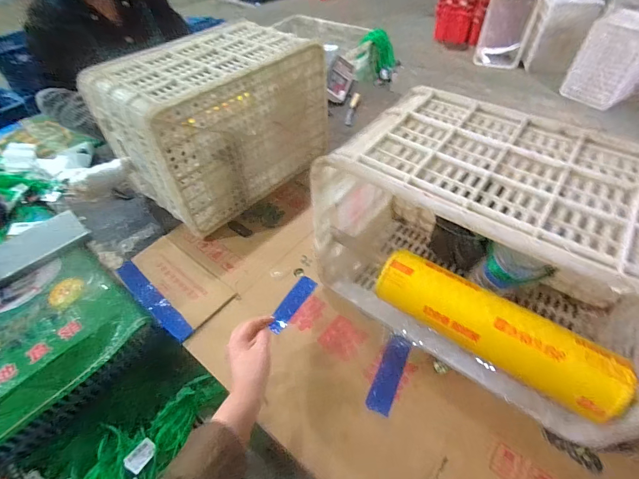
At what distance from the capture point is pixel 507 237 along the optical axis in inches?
15.05

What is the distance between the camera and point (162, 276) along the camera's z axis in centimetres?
78.3

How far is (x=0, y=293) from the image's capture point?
768 millimetres

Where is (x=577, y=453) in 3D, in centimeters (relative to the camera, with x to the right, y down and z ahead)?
(42.0, 34.8, 54.1)

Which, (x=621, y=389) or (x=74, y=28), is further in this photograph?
(x=74, y=28)

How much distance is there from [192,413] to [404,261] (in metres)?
0.613

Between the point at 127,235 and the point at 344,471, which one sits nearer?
the point at 344,471

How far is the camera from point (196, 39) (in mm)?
921

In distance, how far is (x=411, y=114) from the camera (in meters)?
0.563

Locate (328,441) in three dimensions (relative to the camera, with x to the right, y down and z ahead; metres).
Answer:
(0.015, 0.335, 0.552)

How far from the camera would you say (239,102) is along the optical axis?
765mm

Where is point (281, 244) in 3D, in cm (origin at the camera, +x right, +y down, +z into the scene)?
(-9.6, 1.3, 84.4)

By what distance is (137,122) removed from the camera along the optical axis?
67.0cm

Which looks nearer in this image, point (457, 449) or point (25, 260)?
point (457, 449)

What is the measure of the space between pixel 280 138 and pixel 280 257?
13.29 inches

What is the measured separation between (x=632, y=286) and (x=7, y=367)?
3.168 feet

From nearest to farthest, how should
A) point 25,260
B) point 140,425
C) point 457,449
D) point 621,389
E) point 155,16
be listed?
point 621,389 < point 457,449 < point 140,425 < point 25,260 < point 155,16

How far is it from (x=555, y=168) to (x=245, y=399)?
0.530 meters

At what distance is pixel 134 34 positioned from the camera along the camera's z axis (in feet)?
3.629

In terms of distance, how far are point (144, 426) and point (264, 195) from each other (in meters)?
0.635

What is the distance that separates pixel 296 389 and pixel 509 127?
58.0 centimetres

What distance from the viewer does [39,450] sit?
691 millimetres

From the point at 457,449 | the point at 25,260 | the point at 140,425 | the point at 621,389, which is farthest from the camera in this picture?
the point at 25,260
